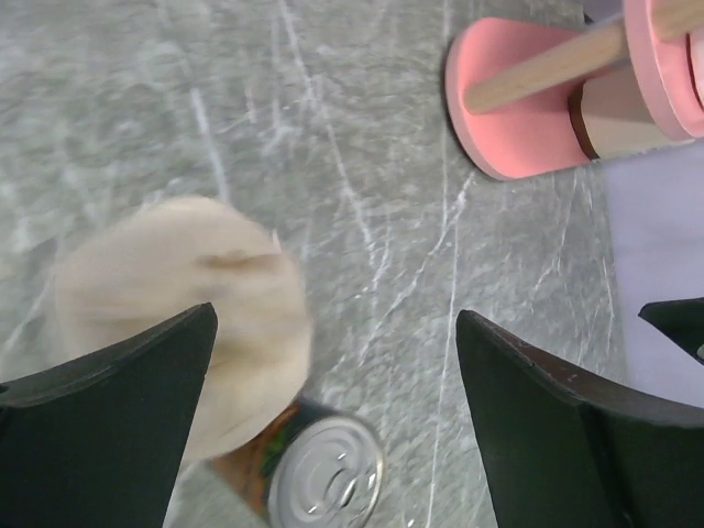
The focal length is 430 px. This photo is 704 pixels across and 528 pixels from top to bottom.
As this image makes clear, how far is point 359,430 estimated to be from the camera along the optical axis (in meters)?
0.242

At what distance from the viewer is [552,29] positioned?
549mm

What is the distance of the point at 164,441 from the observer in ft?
0.367

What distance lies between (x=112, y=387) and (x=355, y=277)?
0.297 meters

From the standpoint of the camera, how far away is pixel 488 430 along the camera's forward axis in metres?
0.112

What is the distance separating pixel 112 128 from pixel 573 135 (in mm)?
548

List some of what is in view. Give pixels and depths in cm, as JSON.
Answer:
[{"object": "cream roll", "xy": [616, 116], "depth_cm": 51.4}]

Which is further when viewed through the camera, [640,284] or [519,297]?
[640,284]

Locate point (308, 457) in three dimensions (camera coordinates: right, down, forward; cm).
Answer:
(-2.2, 9.9, 22.2)

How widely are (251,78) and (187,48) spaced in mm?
48

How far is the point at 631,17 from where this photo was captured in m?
0.306

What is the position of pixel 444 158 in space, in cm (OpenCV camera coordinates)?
(10.0, -11.4, 45.6)

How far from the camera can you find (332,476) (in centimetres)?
23.3

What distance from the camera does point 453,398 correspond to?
451 millimetres

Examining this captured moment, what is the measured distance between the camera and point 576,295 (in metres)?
0.617

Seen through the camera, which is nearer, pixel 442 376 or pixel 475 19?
pixel 442 376

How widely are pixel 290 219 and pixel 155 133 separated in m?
0.113

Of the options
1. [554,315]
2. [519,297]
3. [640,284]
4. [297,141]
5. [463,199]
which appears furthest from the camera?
[640,284]
